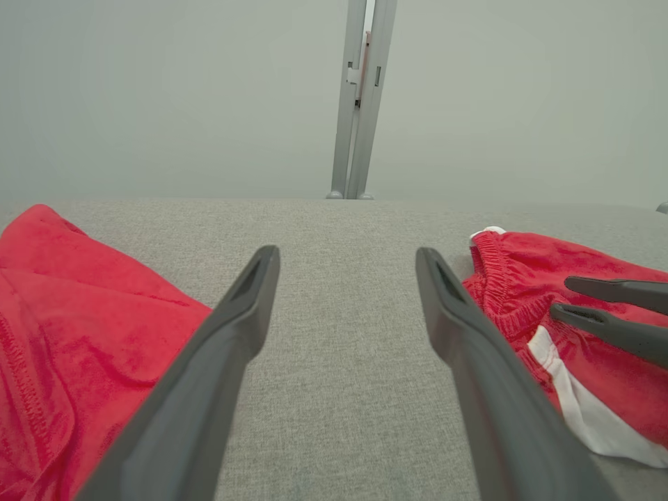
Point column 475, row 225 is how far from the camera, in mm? approximately 401 millimetres
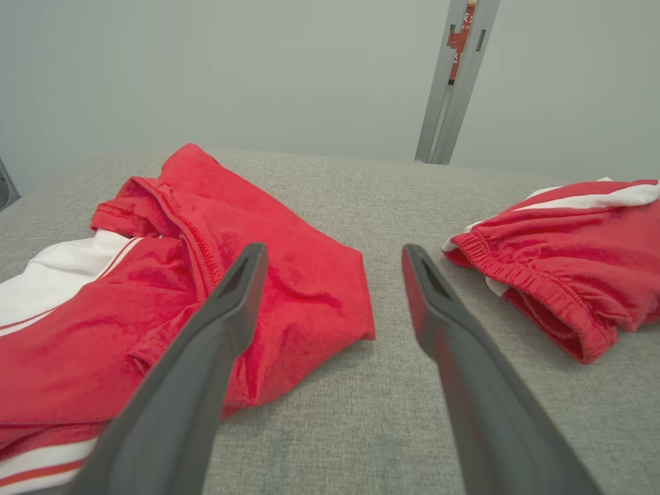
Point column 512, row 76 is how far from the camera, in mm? approximately 621 millimetres
